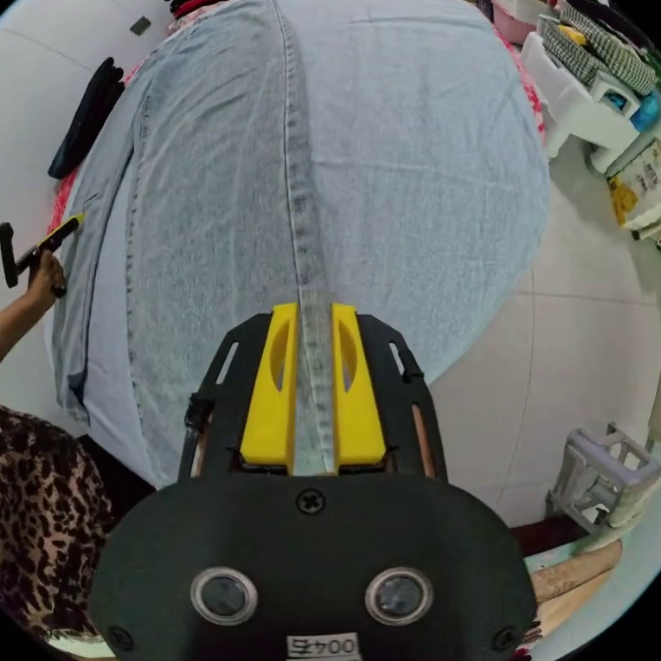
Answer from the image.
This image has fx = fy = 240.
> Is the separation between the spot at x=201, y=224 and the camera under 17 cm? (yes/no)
no
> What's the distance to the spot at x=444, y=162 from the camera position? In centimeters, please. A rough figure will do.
18 cm
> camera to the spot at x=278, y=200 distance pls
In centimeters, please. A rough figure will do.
20 cm
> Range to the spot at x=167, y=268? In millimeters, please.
234 mm
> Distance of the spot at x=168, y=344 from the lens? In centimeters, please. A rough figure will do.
24 cm
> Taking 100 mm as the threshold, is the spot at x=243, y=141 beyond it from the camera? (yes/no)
yes
